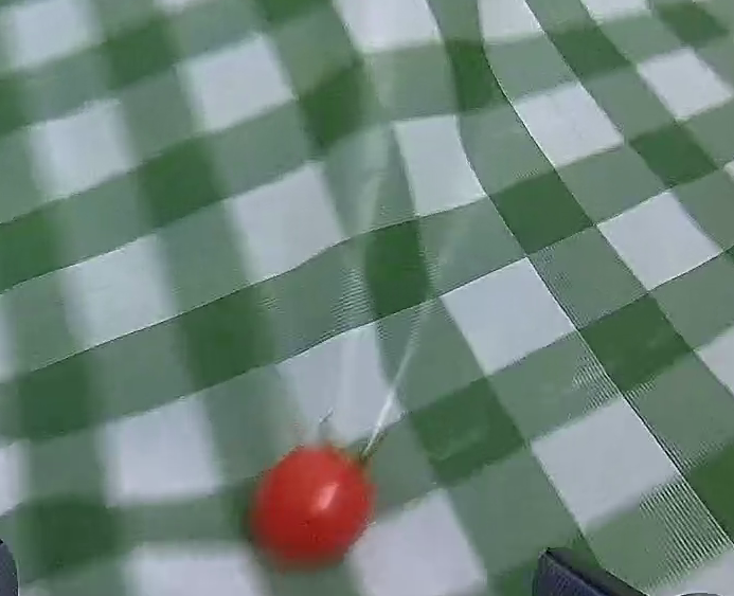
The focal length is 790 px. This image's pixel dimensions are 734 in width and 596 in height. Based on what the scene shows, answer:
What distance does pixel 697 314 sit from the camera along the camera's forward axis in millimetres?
229

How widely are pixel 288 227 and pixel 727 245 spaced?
146 mm

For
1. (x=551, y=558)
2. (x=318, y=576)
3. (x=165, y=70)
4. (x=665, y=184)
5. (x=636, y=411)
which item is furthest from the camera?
(x=165, y=70)

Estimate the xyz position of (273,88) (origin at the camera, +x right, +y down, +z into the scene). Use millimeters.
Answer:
(-33, -76, 278)

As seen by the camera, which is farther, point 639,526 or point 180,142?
point 180,142

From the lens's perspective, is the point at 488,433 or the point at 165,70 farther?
the point at 165,70

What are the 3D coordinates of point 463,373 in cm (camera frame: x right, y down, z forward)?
(2.8, 2.2, 22.8)

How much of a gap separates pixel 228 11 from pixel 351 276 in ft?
0.403

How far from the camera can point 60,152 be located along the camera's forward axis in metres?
0.270

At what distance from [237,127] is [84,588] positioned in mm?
163

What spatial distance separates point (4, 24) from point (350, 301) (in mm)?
184

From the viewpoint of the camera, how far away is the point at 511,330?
23.3 centimetres

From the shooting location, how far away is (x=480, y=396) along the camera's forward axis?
224 mm

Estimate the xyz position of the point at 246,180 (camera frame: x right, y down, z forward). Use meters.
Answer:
(-0.040, -0.040, 0.265)

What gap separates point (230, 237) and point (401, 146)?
0.214 ft

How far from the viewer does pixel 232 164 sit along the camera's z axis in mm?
267

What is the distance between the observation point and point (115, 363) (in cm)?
23.8

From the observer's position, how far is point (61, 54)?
282 mm

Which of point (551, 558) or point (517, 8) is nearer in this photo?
point (551, 558)

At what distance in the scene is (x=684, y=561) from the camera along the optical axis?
179 millimetres

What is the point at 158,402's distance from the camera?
0.754 feet

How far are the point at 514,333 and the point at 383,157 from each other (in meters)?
0.076

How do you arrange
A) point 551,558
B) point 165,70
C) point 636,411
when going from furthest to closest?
point 165,70, point 636,411, point 551,558
